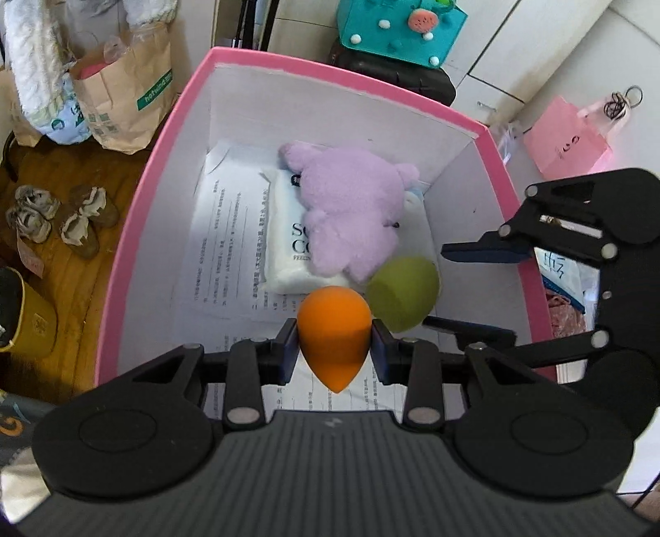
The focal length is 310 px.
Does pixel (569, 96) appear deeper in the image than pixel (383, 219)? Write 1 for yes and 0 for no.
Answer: 1
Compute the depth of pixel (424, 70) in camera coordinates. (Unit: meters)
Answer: Roughly 0.686 metres from the viewpoint.
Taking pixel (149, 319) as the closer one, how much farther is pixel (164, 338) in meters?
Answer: Close to 0.027 metres.
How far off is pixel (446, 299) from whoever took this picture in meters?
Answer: The depth is 0.222 metres.
